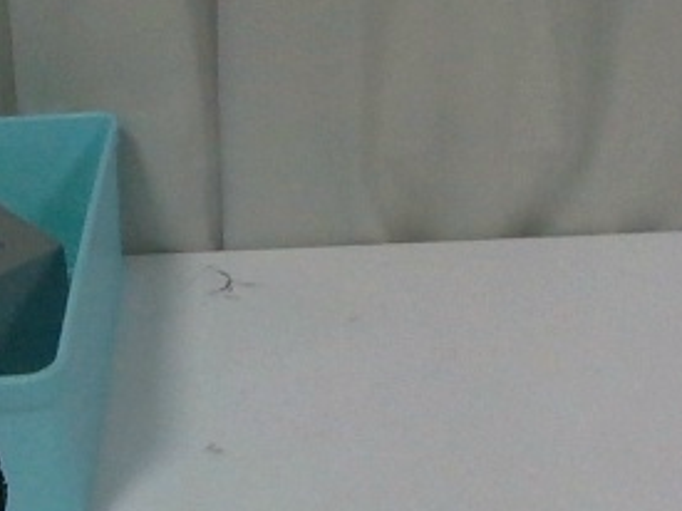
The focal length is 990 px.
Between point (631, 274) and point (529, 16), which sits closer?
point (529, 16)

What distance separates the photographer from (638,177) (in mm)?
619

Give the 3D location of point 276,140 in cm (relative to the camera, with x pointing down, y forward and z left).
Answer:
(-6.8, 57.5, 3.8)

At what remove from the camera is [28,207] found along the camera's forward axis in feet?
1.871

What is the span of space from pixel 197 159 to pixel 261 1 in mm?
113

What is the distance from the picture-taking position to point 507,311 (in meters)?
0.571

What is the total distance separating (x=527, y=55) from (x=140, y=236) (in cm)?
25.7

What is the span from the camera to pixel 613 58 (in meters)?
0.565

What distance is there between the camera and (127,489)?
1.480 ft

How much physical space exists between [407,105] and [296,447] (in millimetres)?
213

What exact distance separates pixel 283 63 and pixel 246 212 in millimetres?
106

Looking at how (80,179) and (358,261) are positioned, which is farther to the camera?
(358,261)

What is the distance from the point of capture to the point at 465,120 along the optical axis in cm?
58.7

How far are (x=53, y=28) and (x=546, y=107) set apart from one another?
0.285 m

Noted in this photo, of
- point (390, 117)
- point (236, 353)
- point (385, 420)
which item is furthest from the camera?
point (390, 117)

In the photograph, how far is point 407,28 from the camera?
54.5 centimetres

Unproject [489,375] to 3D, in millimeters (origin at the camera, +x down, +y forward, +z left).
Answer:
(62, 525, -77)

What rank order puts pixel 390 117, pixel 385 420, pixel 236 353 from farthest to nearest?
pixel 390 117
pixel 236 353
pixel 385 420

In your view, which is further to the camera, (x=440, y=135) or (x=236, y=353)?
(x=440, y=135)

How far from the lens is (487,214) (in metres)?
0.632

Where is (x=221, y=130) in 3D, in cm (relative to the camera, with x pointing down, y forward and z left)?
(-7.3, 57.1, 7.0)

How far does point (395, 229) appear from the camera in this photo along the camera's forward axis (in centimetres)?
63.0

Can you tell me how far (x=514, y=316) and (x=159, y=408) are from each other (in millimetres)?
207
